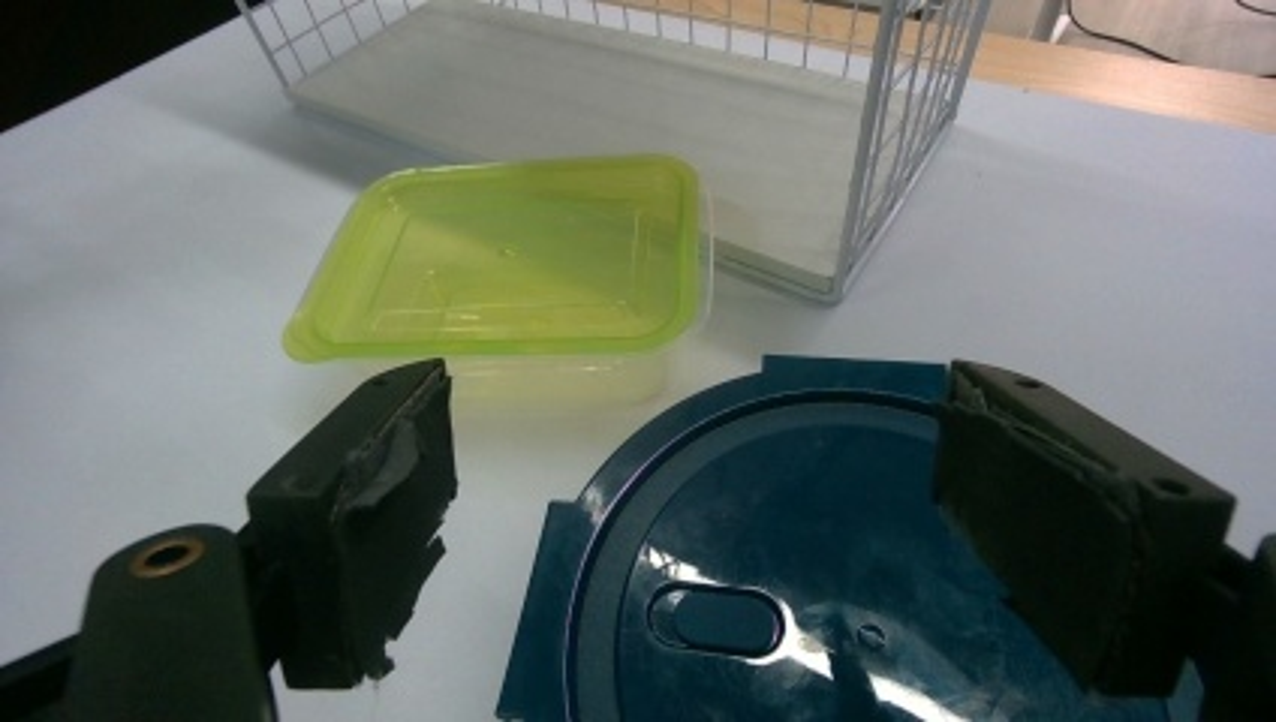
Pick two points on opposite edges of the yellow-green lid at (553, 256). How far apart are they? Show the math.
Physical span ≈ 15.1 cm
Edges: (324, 261), (697, 253)
Span in pixels = sqrt((697 - 324)^2 + (261 - 253)^2) = 373 px
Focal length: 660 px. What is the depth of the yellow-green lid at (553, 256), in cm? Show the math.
Depth = focal length * physical span / span in pixels = 660 * 15.1 / 373 = 26.7 cm
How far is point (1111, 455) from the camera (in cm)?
6.8
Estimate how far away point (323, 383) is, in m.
0.293
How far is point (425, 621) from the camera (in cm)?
22.2
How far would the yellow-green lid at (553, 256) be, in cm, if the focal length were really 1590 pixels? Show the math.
Depth = focal length * physical span / span in pixels = 1590 * 15.1 / 373 = 64.4 cm
